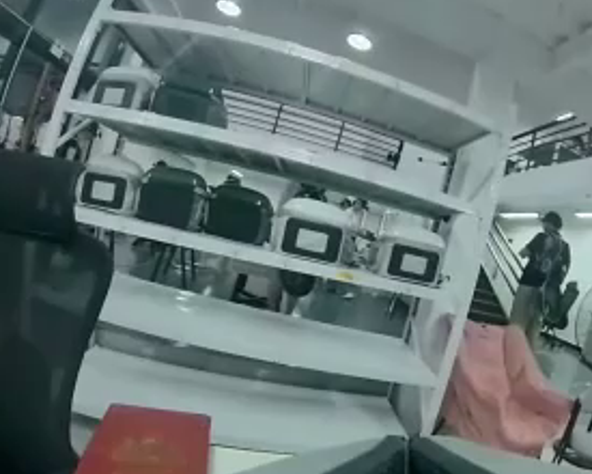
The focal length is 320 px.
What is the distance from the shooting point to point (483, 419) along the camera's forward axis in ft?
4.016

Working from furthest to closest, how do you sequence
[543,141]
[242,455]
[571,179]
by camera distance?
[543,141], [571,179], [242,455]

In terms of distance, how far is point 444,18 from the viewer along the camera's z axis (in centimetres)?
188.5

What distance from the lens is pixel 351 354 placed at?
152.7 cm

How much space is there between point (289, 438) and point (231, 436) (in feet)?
0.916

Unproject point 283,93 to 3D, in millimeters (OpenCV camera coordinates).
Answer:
(-99, -808, 1850)

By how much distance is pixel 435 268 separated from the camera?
1.354m

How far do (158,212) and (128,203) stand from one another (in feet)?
0.541

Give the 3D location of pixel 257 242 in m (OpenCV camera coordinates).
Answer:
(-0.179, 0.024, 1.554)

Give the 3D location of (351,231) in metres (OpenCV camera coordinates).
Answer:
(0.226, -0.025, 1.333)

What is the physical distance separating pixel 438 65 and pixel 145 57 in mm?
2108

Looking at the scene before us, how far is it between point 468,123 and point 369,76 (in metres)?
0.538

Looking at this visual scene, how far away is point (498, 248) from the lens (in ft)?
17.336

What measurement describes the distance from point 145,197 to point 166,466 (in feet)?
4.267

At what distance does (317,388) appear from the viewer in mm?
1986

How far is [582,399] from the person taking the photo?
1137mm

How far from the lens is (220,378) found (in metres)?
1.936

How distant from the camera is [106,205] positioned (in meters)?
1.513

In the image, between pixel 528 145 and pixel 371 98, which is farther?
pixel 528 145

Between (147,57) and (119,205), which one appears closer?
(119,205)

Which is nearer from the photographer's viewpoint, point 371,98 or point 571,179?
point 371,98

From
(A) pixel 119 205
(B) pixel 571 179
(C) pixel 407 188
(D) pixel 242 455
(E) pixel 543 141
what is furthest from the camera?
(E) pixel 543 141

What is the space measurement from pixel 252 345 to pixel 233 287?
1919 millimetres
